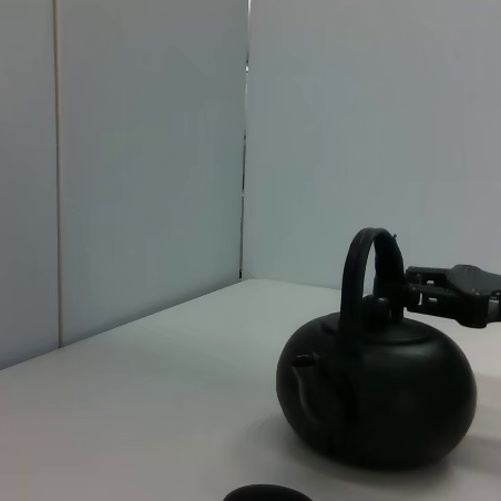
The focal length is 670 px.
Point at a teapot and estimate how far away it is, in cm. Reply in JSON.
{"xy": [376, 396], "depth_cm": 42.5}
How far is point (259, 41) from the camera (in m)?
0.983
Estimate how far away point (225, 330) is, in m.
0.771
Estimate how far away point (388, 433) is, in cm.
42.4
